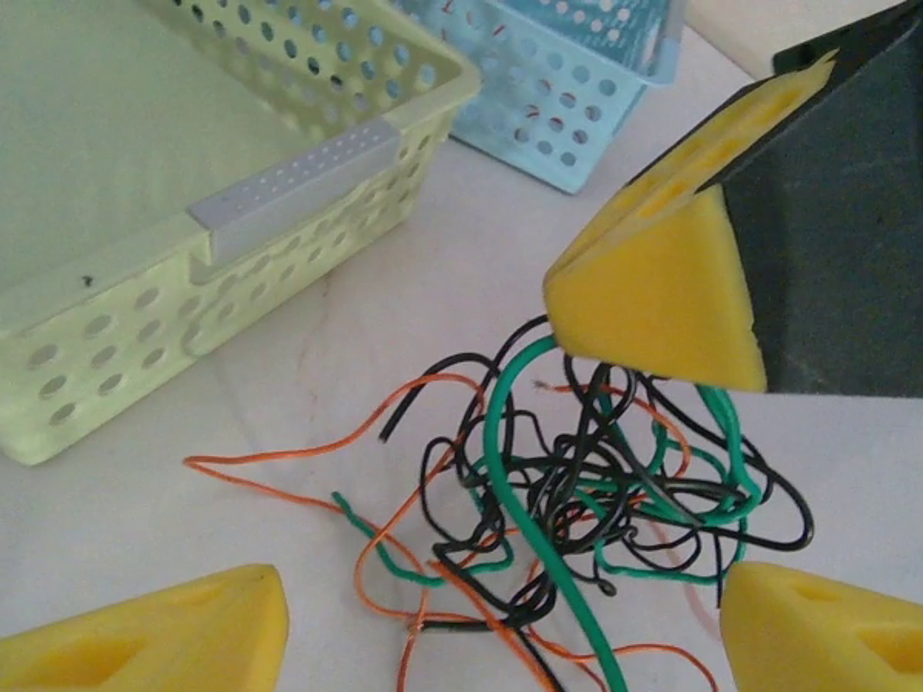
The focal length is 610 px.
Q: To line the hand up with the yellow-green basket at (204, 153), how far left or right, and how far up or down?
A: 13.6 cm to the left, 4.2 cm up
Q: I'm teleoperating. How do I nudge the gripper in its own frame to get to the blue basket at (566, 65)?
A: 3.2 cm to the right, 7.8 cm up, 26.7 cm forward
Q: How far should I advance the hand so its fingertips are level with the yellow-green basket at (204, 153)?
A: Approx. 22.1 cm
